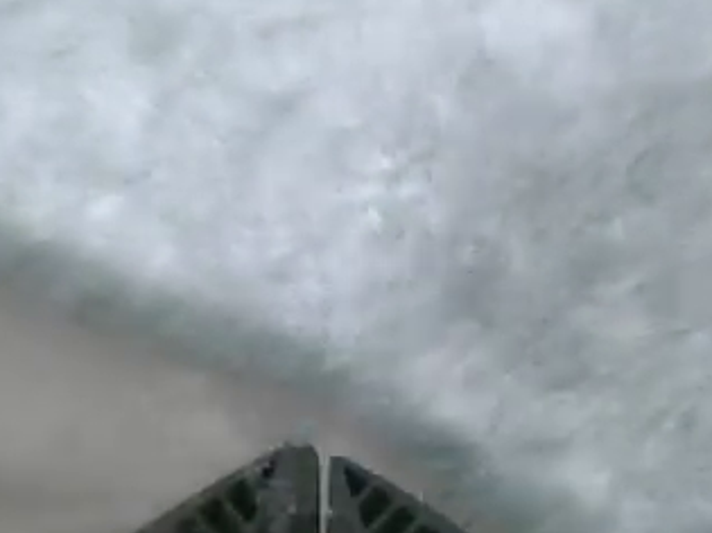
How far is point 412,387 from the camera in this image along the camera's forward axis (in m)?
0.157

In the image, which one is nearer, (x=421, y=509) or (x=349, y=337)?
(x=421, y=509)

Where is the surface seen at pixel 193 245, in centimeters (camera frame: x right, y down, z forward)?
(-2.4, -0.3, 15.0)

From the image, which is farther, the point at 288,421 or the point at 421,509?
the point at 288,421

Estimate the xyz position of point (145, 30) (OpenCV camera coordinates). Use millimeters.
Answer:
(-29, -32, 143)

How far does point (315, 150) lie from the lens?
147mm

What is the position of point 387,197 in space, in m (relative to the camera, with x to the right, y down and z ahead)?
(0.005, -0.010, 0.150)

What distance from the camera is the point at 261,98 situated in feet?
0.477

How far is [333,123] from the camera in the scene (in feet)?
0.481

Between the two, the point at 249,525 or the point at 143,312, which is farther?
the point at 143,312

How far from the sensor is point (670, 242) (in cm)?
15.3

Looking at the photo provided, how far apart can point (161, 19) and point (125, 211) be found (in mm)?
27

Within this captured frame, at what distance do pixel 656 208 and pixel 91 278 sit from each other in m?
0.084

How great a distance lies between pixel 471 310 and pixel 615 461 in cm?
3.5

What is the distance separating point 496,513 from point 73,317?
7.3 centimetres

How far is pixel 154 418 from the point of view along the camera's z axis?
157 millimetres

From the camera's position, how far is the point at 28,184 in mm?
147

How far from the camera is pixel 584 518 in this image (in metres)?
0.164

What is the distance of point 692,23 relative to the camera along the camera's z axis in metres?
0.145

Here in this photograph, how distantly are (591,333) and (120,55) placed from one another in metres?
0.080

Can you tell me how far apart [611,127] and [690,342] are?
36 mm
